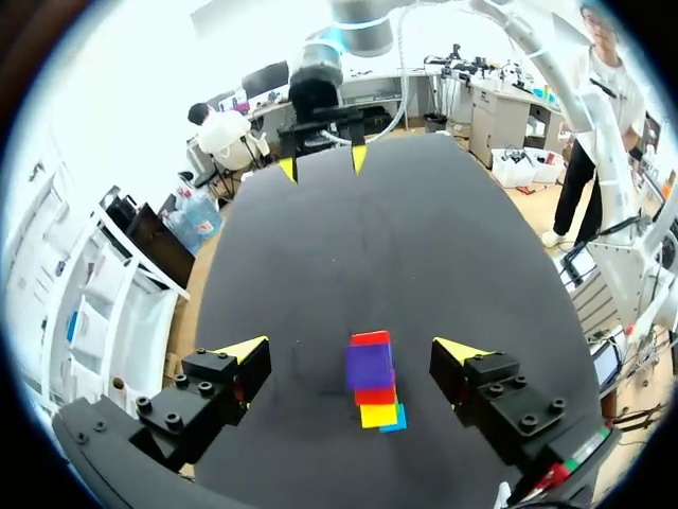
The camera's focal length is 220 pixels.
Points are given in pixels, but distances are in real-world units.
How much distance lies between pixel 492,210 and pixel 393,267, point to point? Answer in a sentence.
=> Pixel 393,267 lies at a distance from pixel 492,210 of about 247 millimeters.
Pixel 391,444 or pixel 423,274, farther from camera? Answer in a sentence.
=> Of pixel 391,444 and pixel 423,274, the one farther from the camera is pixel 423,274.
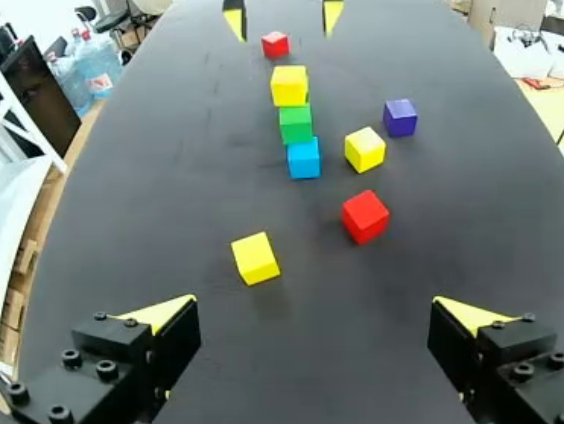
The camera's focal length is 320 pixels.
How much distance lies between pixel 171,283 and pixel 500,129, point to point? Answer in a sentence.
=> Pixel 500,129 lies at a distance from pixel 171,283 of about 422 millimeters.
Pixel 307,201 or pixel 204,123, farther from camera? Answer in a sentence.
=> Of pixel 307,201 and pixel 204,123, the one farther from the camera is pixel 204,123.
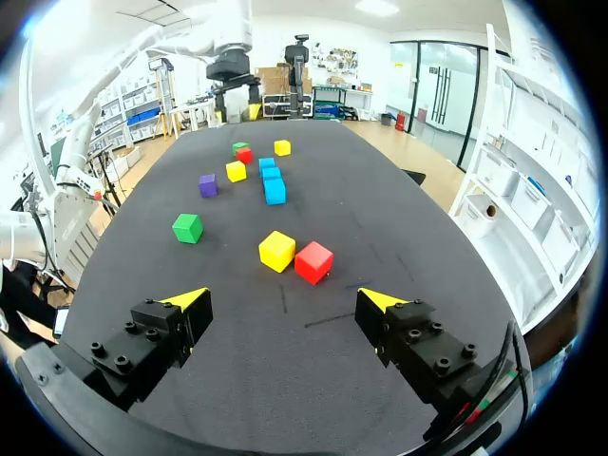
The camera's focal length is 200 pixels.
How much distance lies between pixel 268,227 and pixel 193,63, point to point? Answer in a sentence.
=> Pixel 193,63 lies at a distance from pixel 268,227 of about 4351 millimeters.
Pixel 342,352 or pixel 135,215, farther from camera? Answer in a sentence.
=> Of pixel 342,352 and pixel 135,215, the one farther from the camera is pixel 135,215.
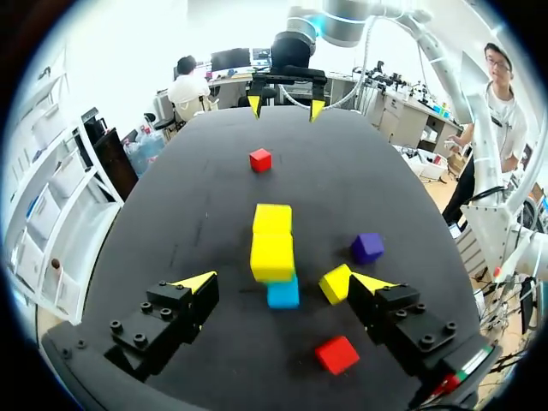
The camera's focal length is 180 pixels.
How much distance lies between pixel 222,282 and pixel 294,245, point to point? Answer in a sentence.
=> Pixel 294,245 lies at a distance from pixel 222,282 of about 107 millimeters.
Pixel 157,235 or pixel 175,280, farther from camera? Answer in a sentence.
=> Of pixel 157,235 and pixel 175,280, the one farther from the camera is pixel 157,235.
